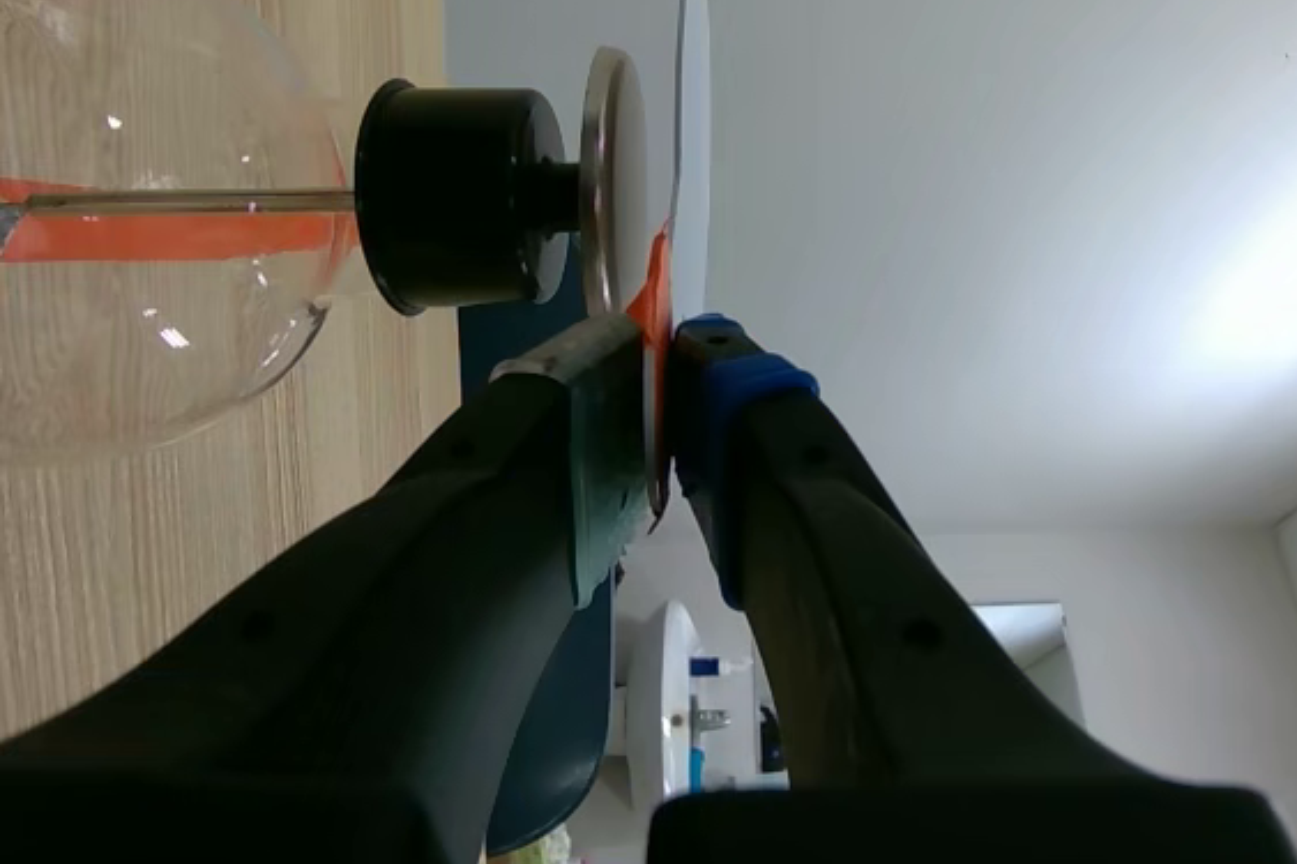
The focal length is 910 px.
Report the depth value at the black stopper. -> 14.0 centimeters.
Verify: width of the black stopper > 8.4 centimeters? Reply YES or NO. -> NO.
